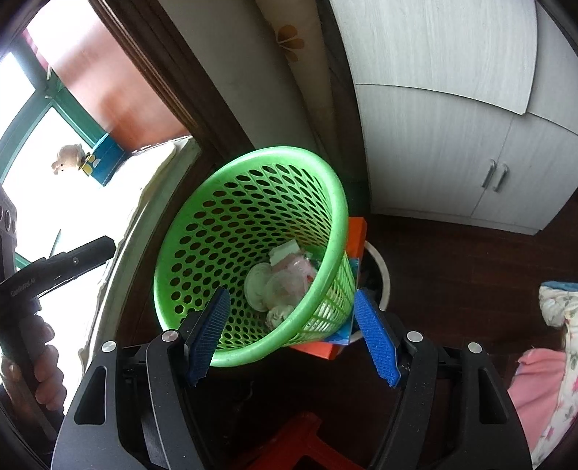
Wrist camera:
the spot at pixel (145, 182) z-depth (mm) = 283
the spot at pixel (261, 157) z-depth (mm) = 298
the spot at pixel (154, 117) z-depth (mm) = 294
